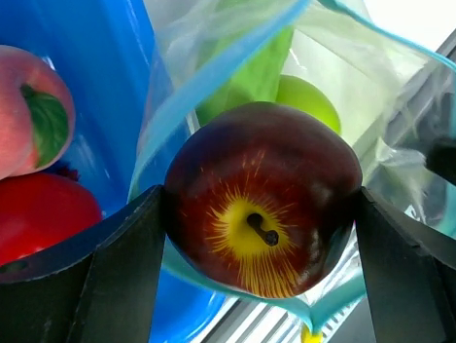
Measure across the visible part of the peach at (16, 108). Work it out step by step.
Physical size ≈ 6.8 cm
Edge pixels: (16, 48), (16, 174)
Size in the image = 174 − 48 = 126 px
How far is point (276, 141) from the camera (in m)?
0.125
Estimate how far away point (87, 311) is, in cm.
7.7
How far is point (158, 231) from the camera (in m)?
0.126
